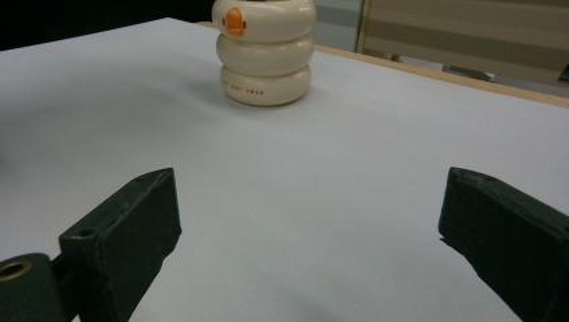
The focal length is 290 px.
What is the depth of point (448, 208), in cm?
8.8
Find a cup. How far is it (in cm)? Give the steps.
Location: (265, 51)
Endpoints: (216, 52), (312, 52)
Size in pixels = 312 - 216 = 96 px
True size ~ 9.7 cm
Depth = focal length * true size / size in pixels = 290 * 9.7 / 96 = 29.3 cm
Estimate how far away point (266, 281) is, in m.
0.156
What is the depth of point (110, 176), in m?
0.222
